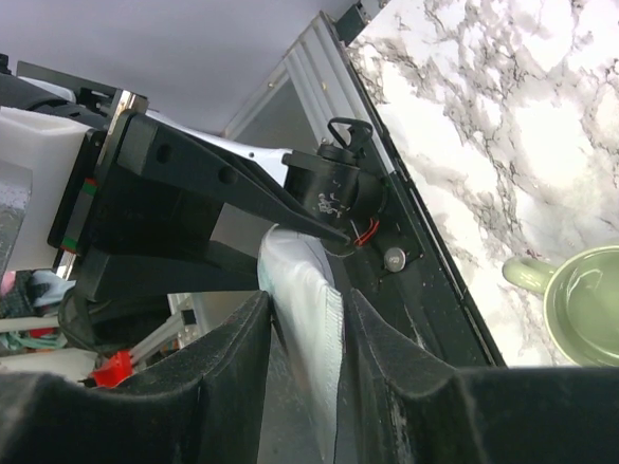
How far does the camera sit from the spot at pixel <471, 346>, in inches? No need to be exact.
Around 17 in.

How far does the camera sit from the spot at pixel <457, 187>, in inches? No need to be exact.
Around 18 in.

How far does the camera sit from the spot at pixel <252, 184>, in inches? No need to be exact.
Around 8 in.

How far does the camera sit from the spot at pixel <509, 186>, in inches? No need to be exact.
Around 16 in.

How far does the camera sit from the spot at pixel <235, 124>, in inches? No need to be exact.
Around 30 in.

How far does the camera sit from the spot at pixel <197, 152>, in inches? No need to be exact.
Around 7 in.

